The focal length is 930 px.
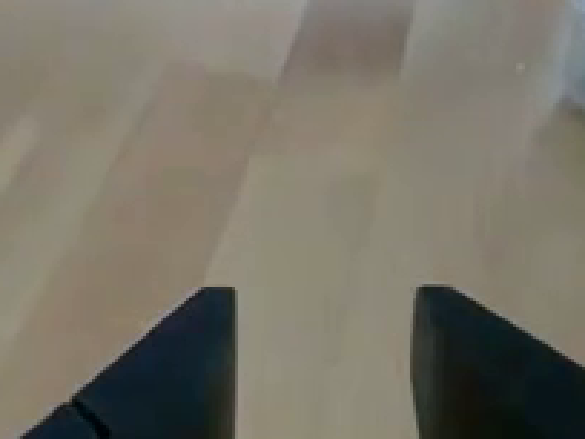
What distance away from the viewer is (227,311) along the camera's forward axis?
0.097m

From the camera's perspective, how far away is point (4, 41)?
399 mm

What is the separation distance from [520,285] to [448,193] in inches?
1.84

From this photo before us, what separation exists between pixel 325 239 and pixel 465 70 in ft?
0.405

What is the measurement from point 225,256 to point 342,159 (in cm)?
6.9

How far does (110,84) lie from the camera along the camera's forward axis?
1.250ft

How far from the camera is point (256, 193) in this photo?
1.112 feet

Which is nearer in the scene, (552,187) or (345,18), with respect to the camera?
(552,187)

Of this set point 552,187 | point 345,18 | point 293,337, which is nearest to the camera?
point 293,337

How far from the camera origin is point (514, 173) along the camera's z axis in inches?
14.06

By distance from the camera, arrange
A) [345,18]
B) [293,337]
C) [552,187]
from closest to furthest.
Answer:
[293,337], [552,187], [345,18]

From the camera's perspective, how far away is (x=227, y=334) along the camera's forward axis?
94mm

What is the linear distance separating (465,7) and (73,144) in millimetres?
202

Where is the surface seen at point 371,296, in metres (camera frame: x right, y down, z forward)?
(0.025, 0.025, 0.307)

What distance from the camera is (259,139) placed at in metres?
0.362

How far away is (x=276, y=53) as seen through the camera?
1.328 feet

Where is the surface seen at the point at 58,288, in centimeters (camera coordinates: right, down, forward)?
(-7.7, 2.2, 30.0)

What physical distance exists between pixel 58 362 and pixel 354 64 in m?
0.192

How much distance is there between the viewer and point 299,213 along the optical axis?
33.3 centimetres

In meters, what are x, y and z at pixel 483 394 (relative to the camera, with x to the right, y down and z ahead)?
(0.016, 0.015, 0.083)

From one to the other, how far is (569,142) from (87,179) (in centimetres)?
18.8
